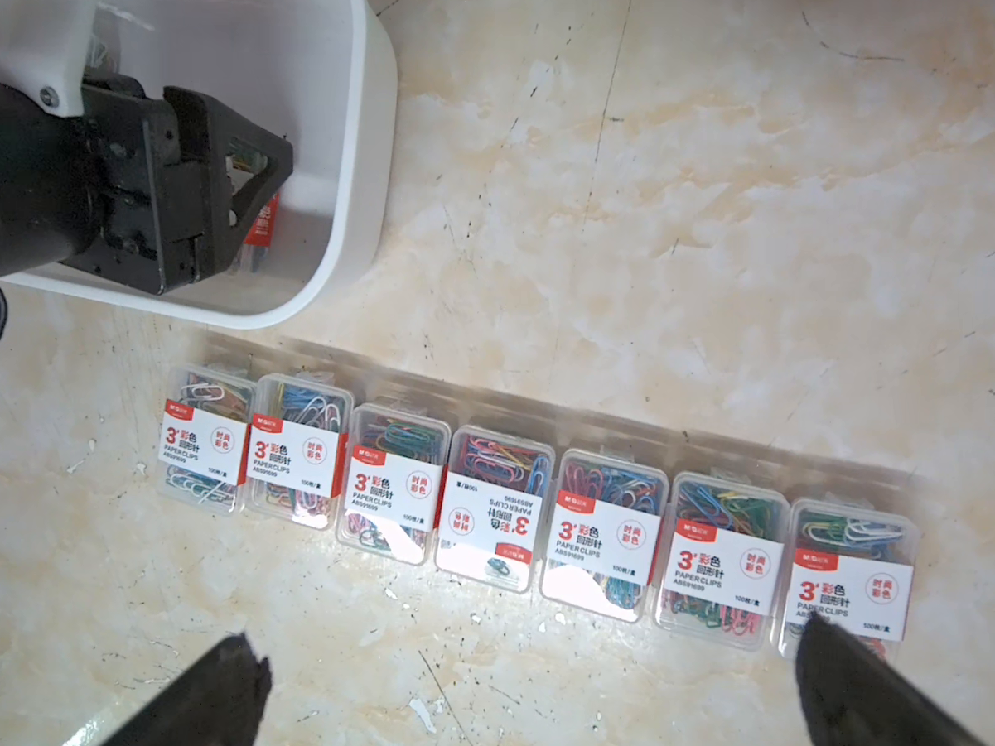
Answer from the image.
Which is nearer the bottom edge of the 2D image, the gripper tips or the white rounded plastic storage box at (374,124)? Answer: the gripper tips
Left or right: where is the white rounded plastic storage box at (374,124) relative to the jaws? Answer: left
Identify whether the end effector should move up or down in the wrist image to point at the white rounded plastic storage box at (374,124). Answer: up
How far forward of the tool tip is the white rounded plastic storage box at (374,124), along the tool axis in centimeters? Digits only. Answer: 20.0
